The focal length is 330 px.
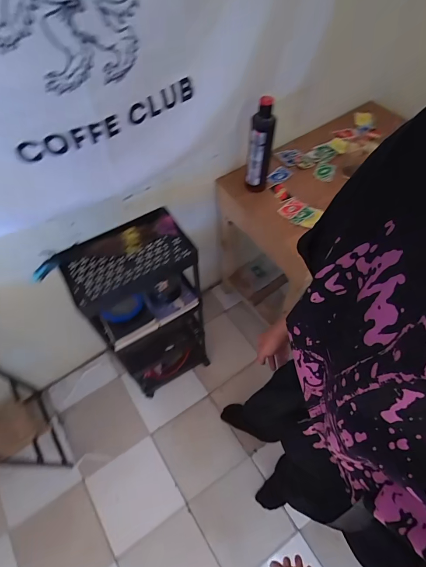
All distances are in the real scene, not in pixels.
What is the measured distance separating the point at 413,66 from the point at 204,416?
1.53 meters

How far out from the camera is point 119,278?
82.5cm

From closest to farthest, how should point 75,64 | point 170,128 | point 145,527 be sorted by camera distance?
point 75,64
point 170,128
point 145,527

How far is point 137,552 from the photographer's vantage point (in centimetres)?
112.2

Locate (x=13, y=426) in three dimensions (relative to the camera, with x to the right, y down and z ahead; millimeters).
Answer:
(-652, 471, 1051)

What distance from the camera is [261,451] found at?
1.27m

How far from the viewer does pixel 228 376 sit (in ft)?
4.82

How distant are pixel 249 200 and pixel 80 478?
47.66 inches

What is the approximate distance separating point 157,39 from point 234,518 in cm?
145.0

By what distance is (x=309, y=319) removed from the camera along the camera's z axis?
0.37m

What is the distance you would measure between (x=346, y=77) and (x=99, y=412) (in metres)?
1.57

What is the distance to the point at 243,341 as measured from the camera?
1564mm

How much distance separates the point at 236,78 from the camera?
87.1cm

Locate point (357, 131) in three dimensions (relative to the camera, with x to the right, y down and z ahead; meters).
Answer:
(0.547, -0.575, 1.263)

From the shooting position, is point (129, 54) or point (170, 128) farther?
point (170, 128)

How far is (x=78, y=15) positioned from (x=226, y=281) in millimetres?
1193

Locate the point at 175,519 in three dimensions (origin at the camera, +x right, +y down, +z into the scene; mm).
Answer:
(-138, 870, 1178)

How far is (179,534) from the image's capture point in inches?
45.53

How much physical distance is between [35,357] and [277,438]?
96.0 cm

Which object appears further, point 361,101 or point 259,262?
point 259,262

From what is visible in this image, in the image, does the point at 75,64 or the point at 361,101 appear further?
the point at 361,101

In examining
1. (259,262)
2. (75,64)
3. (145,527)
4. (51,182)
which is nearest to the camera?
(75,64)

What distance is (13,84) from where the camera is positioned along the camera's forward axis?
54.3cm
